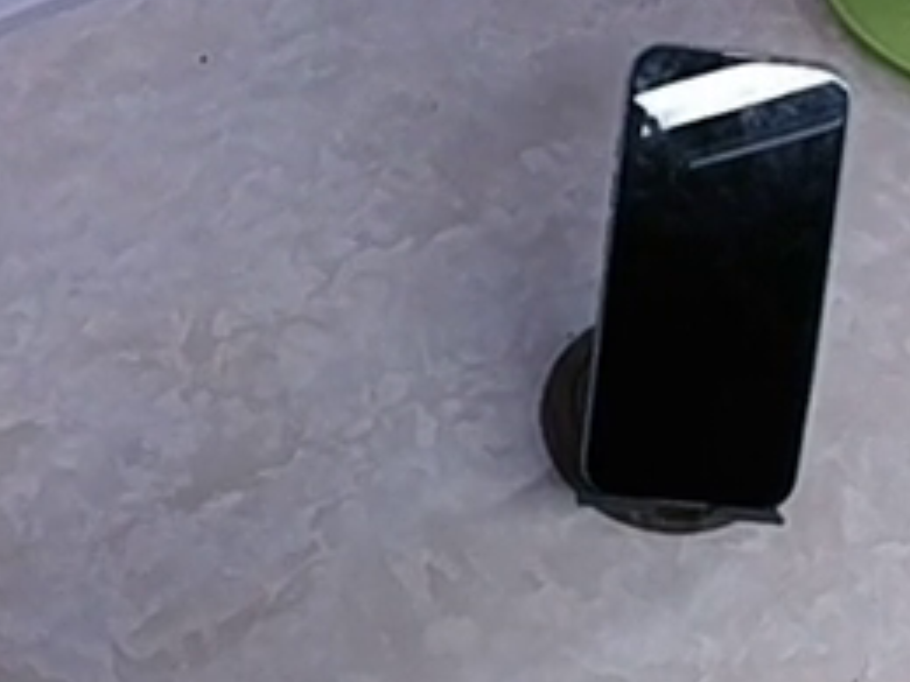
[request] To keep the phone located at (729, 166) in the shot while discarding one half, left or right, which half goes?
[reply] left
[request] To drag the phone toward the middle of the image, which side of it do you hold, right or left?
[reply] left
